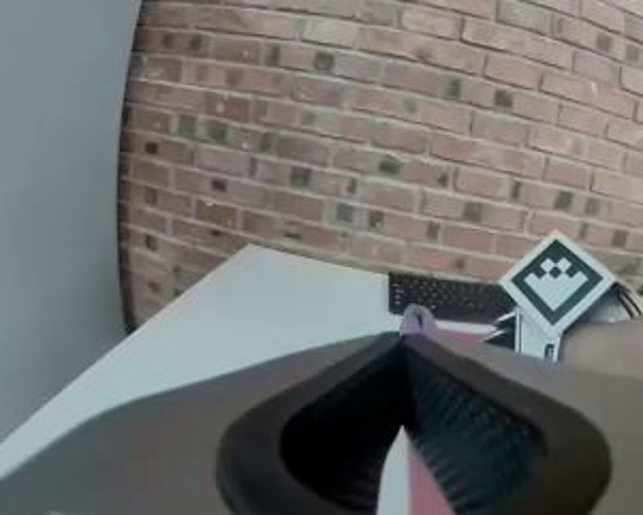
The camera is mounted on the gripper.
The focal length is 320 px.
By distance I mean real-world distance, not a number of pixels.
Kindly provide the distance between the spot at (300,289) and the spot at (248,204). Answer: about 0.231 m
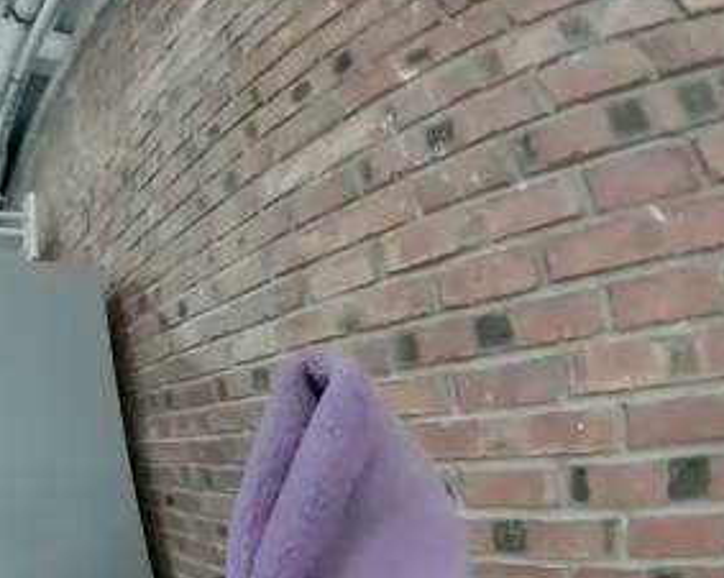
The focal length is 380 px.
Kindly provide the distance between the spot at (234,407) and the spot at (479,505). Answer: about 0.431 m
